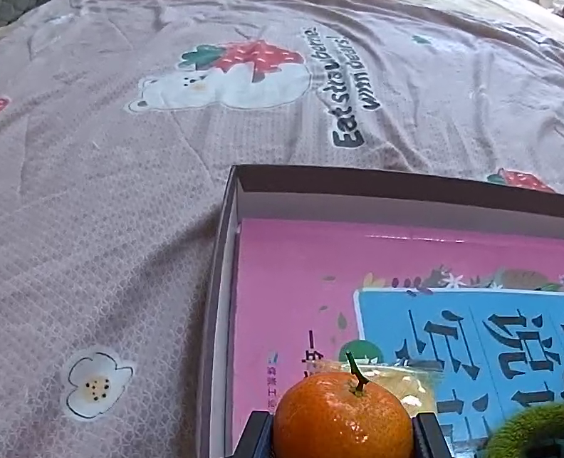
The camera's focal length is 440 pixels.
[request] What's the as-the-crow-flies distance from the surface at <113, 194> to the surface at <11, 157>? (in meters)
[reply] 0.112 m
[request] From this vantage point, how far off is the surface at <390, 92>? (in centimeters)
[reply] 37.8 cm
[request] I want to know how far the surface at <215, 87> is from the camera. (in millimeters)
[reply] 356 mm
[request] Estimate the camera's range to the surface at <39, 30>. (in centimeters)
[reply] 49.6 cm
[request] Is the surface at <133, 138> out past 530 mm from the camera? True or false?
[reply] false
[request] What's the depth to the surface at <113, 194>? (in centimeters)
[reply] 25.0 cm
